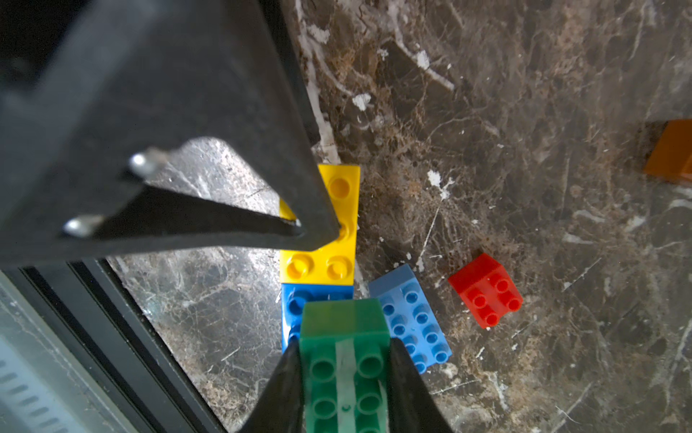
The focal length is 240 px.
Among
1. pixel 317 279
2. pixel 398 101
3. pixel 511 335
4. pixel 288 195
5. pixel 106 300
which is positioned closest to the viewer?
pixel 288 195

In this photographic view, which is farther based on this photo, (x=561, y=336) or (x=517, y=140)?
(x=561, y=336)

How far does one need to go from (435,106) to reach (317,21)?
0.261ft

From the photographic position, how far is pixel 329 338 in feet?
0.274

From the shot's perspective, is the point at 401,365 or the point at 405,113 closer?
the point at 401,365

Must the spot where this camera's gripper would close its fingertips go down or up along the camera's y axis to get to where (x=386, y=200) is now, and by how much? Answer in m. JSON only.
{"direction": "up", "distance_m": 0.060}

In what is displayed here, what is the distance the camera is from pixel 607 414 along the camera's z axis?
21.5cm

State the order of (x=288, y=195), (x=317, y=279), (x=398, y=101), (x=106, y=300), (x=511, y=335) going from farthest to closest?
1. (x=511, y=335)
2. (x=106, y=300)
3. (x=398, y=101)
4. (x=317, y=279)
5. (x=288, y=195)

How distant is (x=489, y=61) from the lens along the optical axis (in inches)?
5.47

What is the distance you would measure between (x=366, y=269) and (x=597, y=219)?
0.533 ft

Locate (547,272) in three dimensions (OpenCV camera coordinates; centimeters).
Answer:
(14.7, 3.8, 17.6)

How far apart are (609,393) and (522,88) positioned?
0.837 ft

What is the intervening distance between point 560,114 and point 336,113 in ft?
0.452

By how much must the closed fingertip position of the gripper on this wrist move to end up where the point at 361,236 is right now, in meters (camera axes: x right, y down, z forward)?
(0.010, -0.038, 0.068)

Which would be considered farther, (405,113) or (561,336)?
(561,336)

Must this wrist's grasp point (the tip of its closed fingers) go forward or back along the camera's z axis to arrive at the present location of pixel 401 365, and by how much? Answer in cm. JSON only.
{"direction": "back", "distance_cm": 1.7}

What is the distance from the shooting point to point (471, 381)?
0.199 meters

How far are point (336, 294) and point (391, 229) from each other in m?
0.070

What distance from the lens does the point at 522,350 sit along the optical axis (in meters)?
0.193

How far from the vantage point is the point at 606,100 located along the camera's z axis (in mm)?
147

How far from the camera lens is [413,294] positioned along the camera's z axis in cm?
15.3

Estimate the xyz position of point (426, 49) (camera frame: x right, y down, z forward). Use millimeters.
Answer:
(46, -87, 136)

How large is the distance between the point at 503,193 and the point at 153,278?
0.241 m

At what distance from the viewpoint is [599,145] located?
0.506ft

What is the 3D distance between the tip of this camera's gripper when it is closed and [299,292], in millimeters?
30

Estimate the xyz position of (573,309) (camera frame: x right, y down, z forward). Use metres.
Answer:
(0.175, 0.067, 0.185)

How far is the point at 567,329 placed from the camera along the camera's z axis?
190 millimetres
